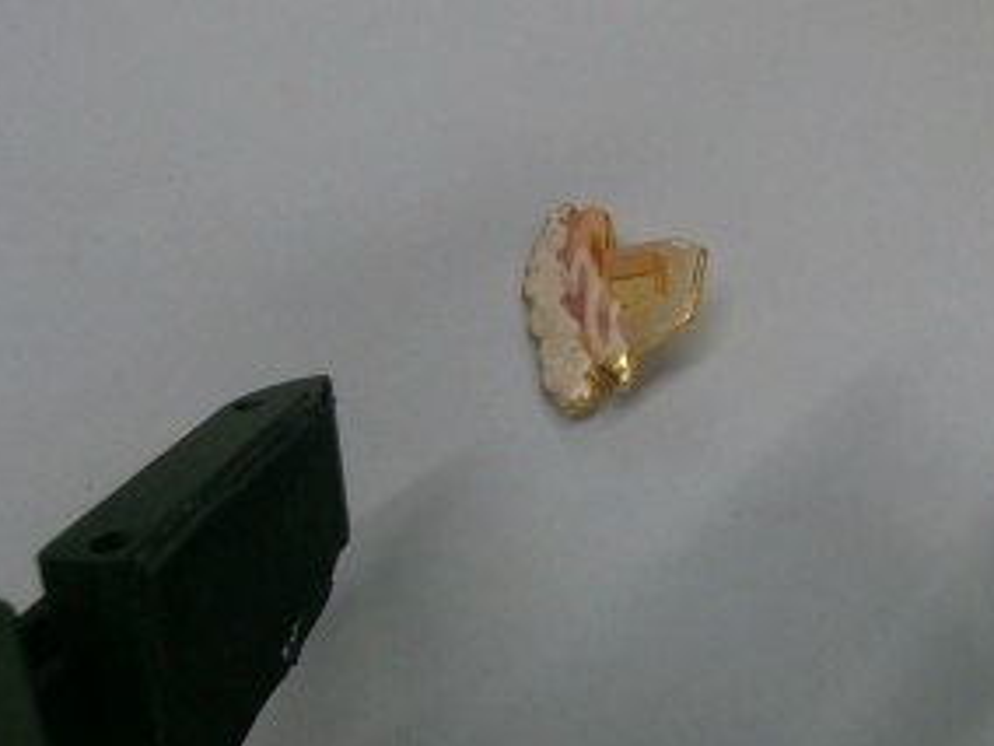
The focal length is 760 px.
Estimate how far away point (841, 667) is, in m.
0.106
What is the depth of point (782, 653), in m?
0.107
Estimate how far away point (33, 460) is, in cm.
11.8
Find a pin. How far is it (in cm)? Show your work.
Position in the image: (610, 295)
Opposite edges: (563, 409), (626, 249)
Span in the image = sqrt((626 - 563)**2 + (409 - 249)**2) = 172 px
True span ~ 2.9 cm
Distance from the camera = focal length * true span / span in the image = 760 * 2.9 / 172 = 12.8 cm
